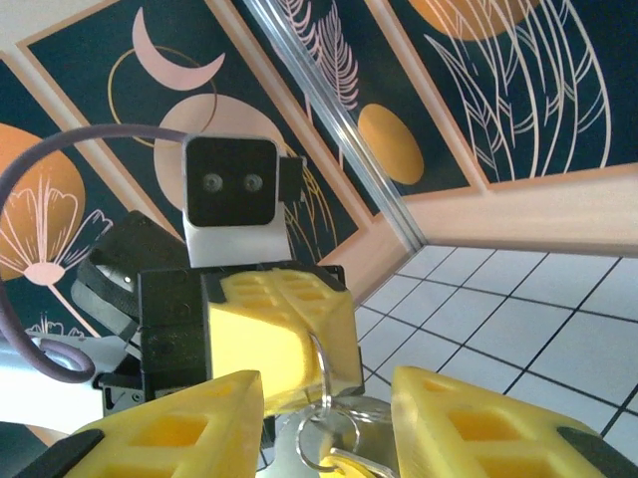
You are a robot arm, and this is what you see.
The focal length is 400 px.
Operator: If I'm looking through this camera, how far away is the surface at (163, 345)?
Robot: Around 0.169 m
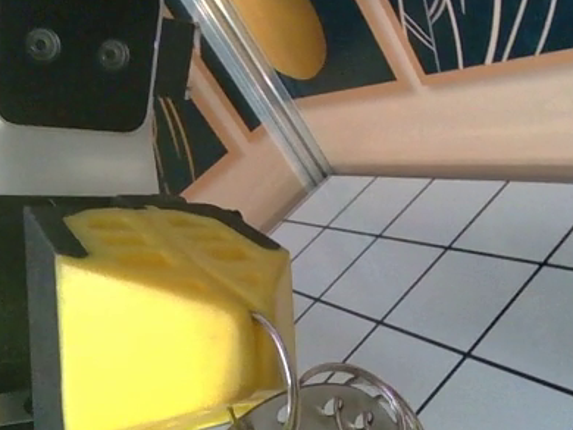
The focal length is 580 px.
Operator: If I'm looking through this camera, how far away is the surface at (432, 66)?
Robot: Around 0.603 m
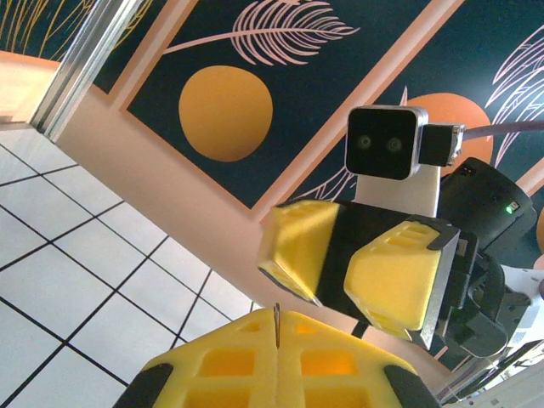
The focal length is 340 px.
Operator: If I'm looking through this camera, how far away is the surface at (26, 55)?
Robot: Around 0.511 m
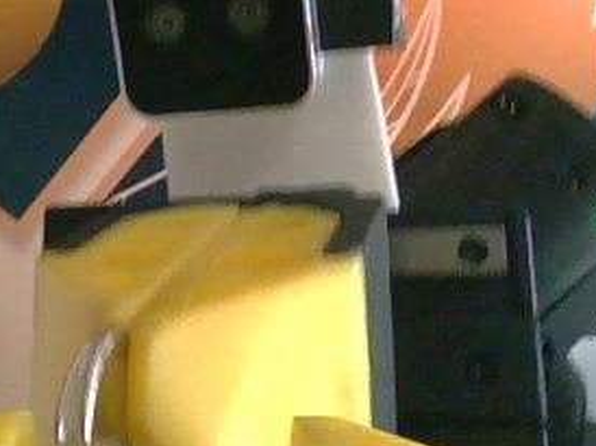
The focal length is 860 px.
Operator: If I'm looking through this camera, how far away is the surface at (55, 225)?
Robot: Around 0.186 m
